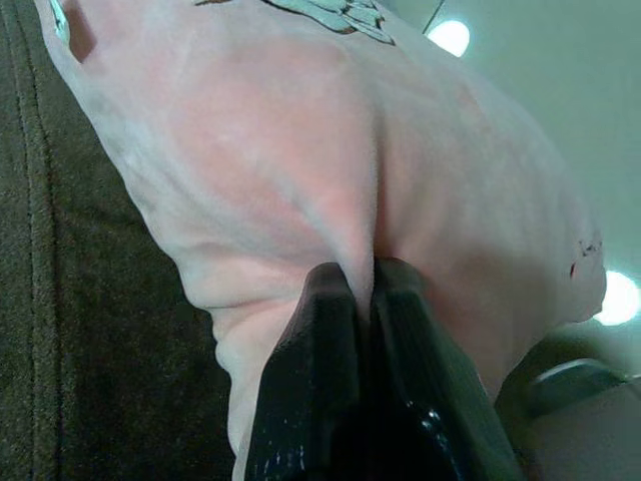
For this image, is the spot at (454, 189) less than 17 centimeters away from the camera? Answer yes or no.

Yes

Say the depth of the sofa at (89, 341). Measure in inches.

Roughly 6.8 inches

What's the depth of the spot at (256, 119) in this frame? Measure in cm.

Roughly 10.3 centimeters

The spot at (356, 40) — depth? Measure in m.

Roughly 0.144 meters

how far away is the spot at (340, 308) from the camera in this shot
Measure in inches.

Roughly 2.8 inches

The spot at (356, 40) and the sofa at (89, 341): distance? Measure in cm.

Roughly 16.0 centimeters

